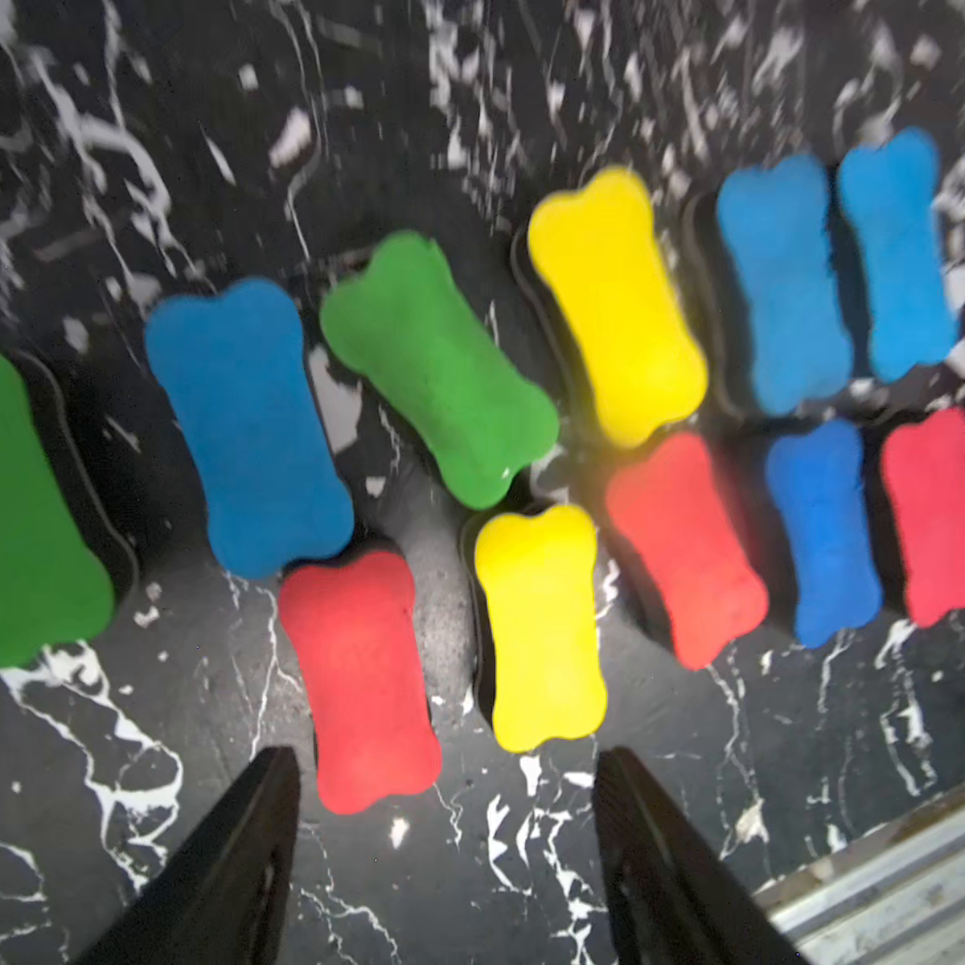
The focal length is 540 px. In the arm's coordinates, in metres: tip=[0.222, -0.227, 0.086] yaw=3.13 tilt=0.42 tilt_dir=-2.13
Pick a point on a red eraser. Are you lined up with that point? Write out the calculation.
Red eraser: pixel (346, 608)
Where the gripper would land: (402, 635)
Gap right in the image ≈ -0.015 m
Gap up in the image ≈ 0.009 m
Image right, in the arm's axes = (cos(yaw), sin(yaw)) = (cos(3.13), sin(3.13)) = (-1.000, 0.012)
Image up, in the arm's axes = (-sin(yaw), cos(yaw)) = (-0.012, -1.000)
Move = gap right · image right + gap up · image up = -0.015 · (-1.000, 0.012) + 0.009 · (-0.012, -1.000) = (0.015, -0.009) m
Goal = tip + move = (0.222, -0.227) + (0.015, -0.009) = (0.237, -0.236) m
Length of the move = √(0.015² + (-0.009)²) = 0.017 m
Lined up (within 0.02 m)? 0.017 < 0.02, so yes
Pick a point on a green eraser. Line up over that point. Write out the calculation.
Green eraser: pixel (405, 333)
Where the gripper would land: (402, 635)
Gap right in the image ≈ 0.002 m
Gap up in the image ≈ 0.079 m
Image right, in the arm's axes = (cos(yaw), sin(yaw)) = (cos(3.13), sin(3.13)) = (-1.000, 0.012)
Image up, in the arm's axes = (-sin(yaw), cos(yaw)) = (-0.012, -1.000)
Move = gap right · image right + gap up · image up = 0.002 · (-1.000, 0.012) + 0.079 · (-0.012, -1.000) = (-0.003, -0.079) m
Goal = tip + move = (0.222, -0.227) + (-0.003, -0.079) = (0.219, -0.306) m
Length of the move = √((-0.003)² + (-0.079)²) = 0.079 m
Already lined up (within 0.02 m)? 0.079 ≥ 0.02, so no
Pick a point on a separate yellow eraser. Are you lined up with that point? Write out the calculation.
Separate yellow eraser: pixel (598, 263)
Where the gripper would land: (402, 635)
Gap right in the image ≈ 0.059 m
Gap up in the image ≈ 0.099 m
Image right, in the arm's axes = (cos(yaw), sin(yaw)) = (cos(3.13), sin(3.13)) = (-1.000, 0.012)
Image up, in the arm's axes = (-sin(yaw), cos(yaw)) = (-0.012, -1.000)
Move = gap right · image right + gap up · image up = 0.059 · (-1.000, 0.012) + 0.099 · (-0.012, -1.000) = (-0.060, -0.098) m
Goal = tip + move = (0.222, -0.227) + (-0.060, -0.098) = (0.162, -0.325) m
Length of the move = √((-0.060)² + (-0.098)²) = 0.115 m
Lined up (within 0.02 m)? 0.115 ≥ 0.02, so no
